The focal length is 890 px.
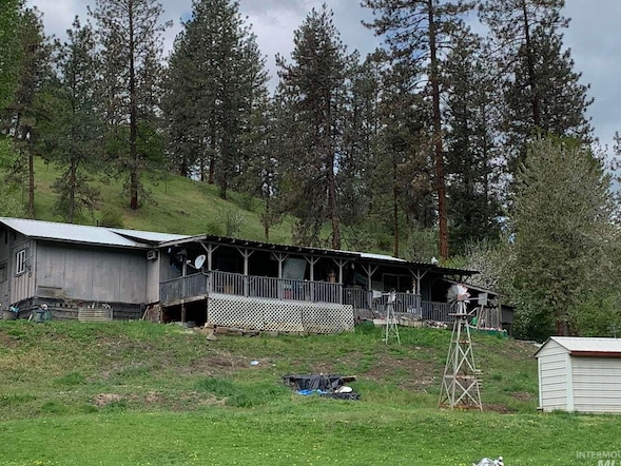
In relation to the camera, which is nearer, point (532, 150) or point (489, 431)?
point (489, 431)

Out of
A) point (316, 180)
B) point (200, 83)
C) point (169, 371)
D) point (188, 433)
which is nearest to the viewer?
point (188, 433)

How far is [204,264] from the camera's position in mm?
33581

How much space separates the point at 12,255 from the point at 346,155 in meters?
18.2

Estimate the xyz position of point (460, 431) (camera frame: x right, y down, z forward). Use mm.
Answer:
(2837, 3767, 16800)

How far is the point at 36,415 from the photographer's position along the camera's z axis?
18.8 m

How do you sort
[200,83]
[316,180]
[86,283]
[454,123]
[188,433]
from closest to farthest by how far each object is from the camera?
[188,433] < [86,283] < [316,180] < [454,123] < [200,83]

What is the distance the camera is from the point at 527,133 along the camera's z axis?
49.4 m

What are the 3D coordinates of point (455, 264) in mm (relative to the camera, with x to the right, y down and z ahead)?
(7558, 1616, 46080)

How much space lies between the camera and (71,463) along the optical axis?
13976 millimetres

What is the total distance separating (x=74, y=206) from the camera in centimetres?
5086

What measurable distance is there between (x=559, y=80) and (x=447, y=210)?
11699mm

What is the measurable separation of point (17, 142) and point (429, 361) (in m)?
32.0

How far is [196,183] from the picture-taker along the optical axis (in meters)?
70.2

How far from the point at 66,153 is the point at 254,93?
2493 centimetres

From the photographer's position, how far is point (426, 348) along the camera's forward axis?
1222 inches

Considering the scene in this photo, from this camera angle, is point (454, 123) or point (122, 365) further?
point (454, 123)

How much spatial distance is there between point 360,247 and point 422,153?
9662 millimetres

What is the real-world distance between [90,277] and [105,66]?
987 inches

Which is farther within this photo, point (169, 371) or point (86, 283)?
point (86, 283)

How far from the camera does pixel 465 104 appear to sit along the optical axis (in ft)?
151

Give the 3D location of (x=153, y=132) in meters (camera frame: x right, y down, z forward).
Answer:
(-11.49, -7.36, 65.03)

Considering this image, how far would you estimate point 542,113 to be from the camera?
1958 inches
